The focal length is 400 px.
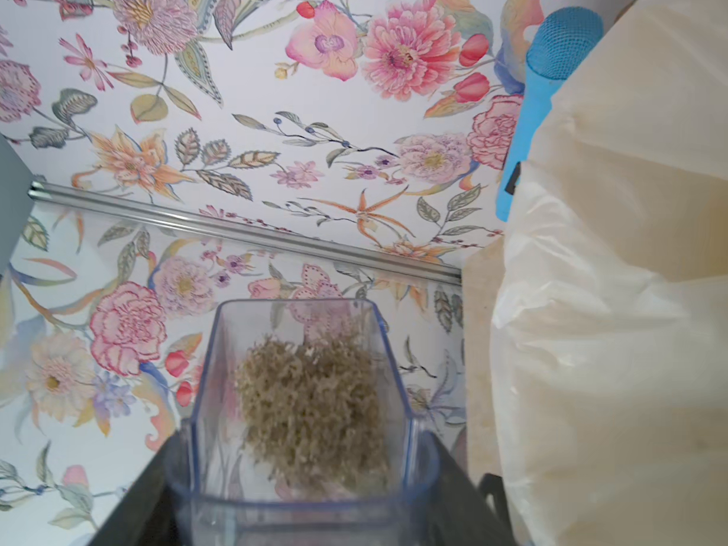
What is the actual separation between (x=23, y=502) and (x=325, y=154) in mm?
754

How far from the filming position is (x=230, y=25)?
39.8 cm

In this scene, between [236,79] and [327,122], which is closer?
[236,79]

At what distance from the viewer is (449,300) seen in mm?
966

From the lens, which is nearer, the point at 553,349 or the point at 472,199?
the point at 553,349

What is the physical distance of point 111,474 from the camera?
682mm

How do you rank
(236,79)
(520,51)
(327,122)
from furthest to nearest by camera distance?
(327,122) → (236,79) → (520,51)

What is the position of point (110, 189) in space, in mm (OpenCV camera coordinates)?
(-535, -164, 750)

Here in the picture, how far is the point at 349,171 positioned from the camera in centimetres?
63.5

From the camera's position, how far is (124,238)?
2.618 feet

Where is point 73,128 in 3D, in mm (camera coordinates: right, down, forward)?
(-481, -222, 571)

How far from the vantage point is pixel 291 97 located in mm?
495

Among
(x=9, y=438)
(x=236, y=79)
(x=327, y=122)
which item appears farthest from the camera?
(x=9, y=438)

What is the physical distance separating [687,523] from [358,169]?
0.511 metres

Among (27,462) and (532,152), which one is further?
(27,462)

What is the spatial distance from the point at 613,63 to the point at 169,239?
83.2cm

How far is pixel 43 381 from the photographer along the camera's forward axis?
26.79 inches

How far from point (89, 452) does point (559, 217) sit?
0.823m

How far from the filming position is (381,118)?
0.523 metres

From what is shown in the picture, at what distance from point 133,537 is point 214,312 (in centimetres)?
80.9

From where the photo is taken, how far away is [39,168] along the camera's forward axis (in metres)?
0.688

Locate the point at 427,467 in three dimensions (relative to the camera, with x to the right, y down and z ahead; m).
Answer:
(0.012, 0.038, 0.090)

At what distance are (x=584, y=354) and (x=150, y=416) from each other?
753 mm
